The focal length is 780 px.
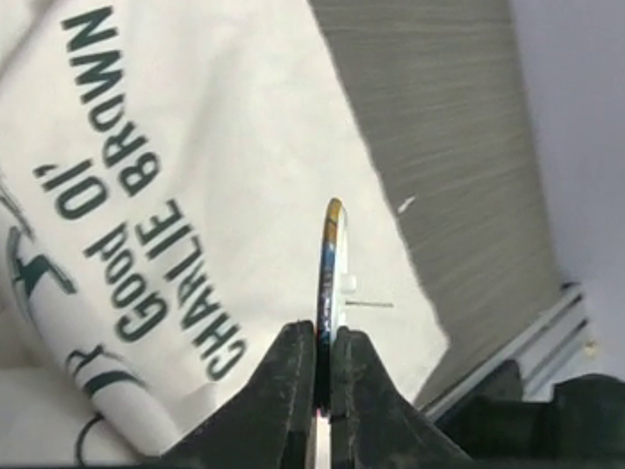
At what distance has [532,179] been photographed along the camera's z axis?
2.635ft

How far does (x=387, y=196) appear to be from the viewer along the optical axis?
577mm

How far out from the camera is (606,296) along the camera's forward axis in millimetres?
855

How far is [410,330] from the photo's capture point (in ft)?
1.896

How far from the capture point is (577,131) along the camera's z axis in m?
0.827

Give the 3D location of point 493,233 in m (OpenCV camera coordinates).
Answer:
(0.168, -0.001, 0.716)

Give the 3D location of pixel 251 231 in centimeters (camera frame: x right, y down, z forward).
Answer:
(-3.5, -0.1, 45.1)

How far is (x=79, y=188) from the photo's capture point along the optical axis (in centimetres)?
35.6

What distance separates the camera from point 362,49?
0.572 meters

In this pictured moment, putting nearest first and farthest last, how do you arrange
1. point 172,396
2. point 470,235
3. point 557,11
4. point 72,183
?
1. point 72,183
2. point 172,396
3. point 470,235
4. point 557,11

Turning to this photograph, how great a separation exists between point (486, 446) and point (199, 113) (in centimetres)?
34.9

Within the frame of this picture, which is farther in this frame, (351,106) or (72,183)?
(351,106)

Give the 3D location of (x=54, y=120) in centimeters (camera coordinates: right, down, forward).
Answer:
(-11.5, -5.1, 34.9)

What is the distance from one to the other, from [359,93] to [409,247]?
4.86 inches

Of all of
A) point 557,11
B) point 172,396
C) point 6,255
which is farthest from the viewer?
point 557,11

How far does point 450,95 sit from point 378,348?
0.829ft

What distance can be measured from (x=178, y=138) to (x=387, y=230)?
0.674 feet

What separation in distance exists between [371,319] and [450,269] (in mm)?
131

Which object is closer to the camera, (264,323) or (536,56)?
(264,323)

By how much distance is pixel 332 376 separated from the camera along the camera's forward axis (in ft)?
0.366

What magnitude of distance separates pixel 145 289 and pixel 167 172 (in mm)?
62

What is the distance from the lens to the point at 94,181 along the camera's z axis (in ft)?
1.193

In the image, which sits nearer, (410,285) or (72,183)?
(72,183)
